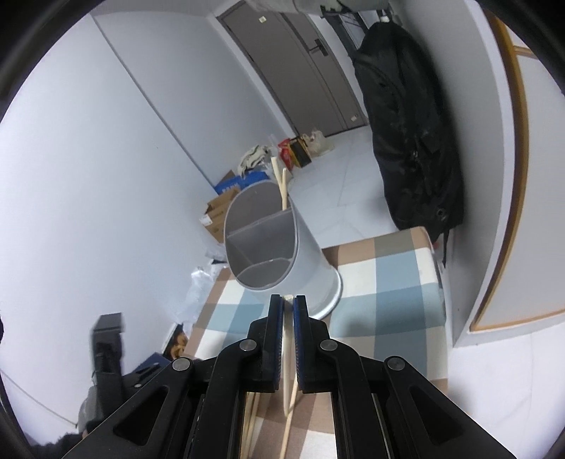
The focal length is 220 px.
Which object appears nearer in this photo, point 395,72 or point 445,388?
point 445,388

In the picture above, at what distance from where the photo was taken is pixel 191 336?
39.0cm

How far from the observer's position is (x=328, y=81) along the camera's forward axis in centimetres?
174.6

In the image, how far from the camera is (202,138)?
133.1 centimetres

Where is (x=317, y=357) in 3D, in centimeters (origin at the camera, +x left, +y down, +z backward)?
(-1.1, 4.3, -7.6)

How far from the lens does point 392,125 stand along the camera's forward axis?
10.10 inches

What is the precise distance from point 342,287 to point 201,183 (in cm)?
127.4

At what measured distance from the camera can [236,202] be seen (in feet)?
0.954

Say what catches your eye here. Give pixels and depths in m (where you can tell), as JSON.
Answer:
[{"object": "single chopstick", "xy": [287, 367]}, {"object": "checked cloth", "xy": [385, 279], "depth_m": 0.279}, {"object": "holder", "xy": [279, 254]}]

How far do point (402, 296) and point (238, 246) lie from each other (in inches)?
8.94

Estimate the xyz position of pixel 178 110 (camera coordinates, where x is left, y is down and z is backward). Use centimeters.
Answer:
(76.2, -92.7, -114.6)

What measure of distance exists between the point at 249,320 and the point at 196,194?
3.753 feet

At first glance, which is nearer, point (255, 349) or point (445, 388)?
point (255, 349)

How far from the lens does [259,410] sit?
22.4cm

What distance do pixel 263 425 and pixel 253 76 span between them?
2.685 meters

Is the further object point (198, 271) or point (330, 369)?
point (198, 271)

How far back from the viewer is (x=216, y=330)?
0.372m

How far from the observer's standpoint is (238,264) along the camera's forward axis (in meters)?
0.283
